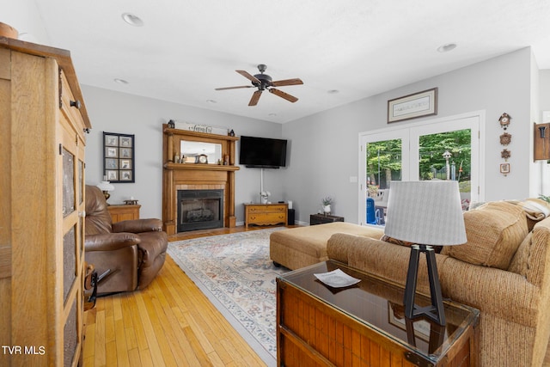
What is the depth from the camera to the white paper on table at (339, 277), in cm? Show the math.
Opposite edges: (313, 274), (360, 280)
Real span across the line of sight ≈ 26.9 cm
Span in the image = √((360 - 313)² + (280 - 274)²) = 47 px
Focal length ≈ 250 px
Depth = focal length × real span / span in the image = 250 × 26.9 / 47 = 143.1 cm
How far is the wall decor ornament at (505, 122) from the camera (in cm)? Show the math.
Opposite edges: (508, 113), (501, 127)
Real span across the line of sight ≈ 20.1 cm
Span in the image = √((508 - 501)² + (127 - 113)²) = 16 px
Depth = focal length × real span / span in the image = 250 × 20.1 / 16 = 314.1 cm
